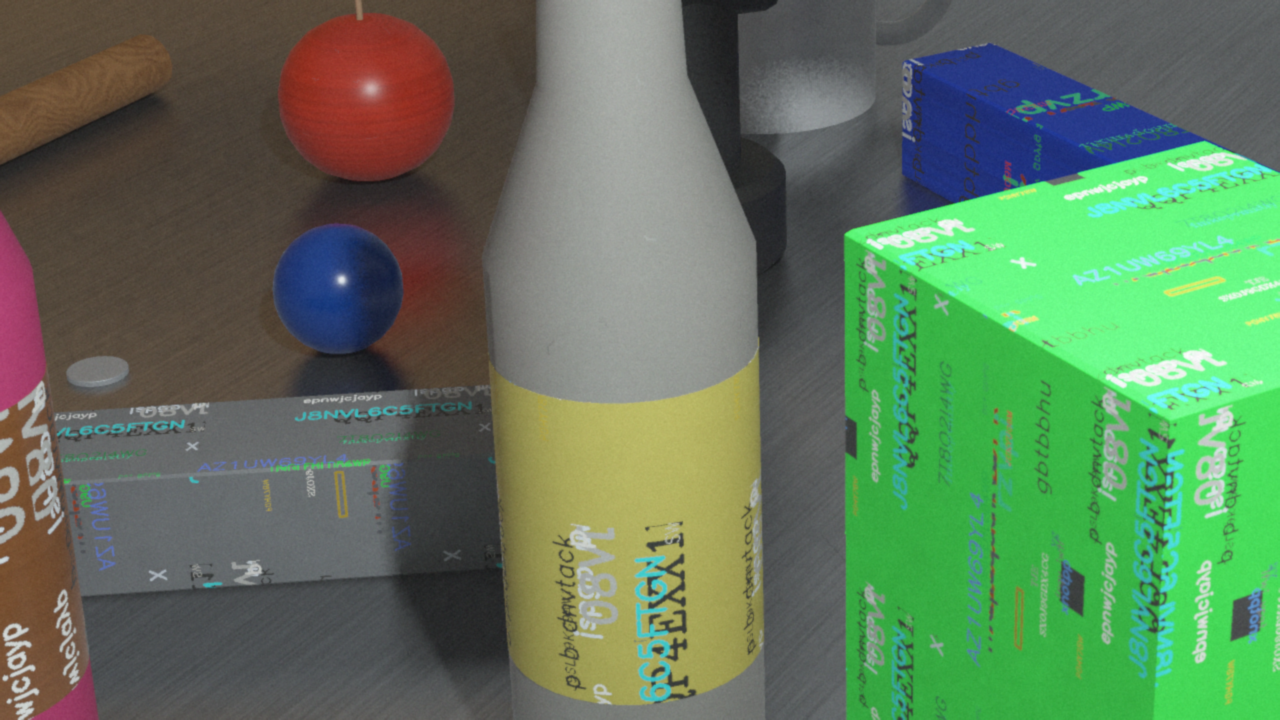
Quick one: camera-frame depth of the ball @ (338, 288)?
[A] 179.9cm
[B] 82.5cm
B
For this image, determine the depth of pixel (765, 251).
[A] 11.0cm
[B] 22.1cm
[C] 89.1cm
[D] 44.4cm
C
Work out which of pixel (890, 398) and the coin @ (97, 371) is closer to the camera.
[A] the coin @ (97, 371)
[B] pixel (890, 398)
B
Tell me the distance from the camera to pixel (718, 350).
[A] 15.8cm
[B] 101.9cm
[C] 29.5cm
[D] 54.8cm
D
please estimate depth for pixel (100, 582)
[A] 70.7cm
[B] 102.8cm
A
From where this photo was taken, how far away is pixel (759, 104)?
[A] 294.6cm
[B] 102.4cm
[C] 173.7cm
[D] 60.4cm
B
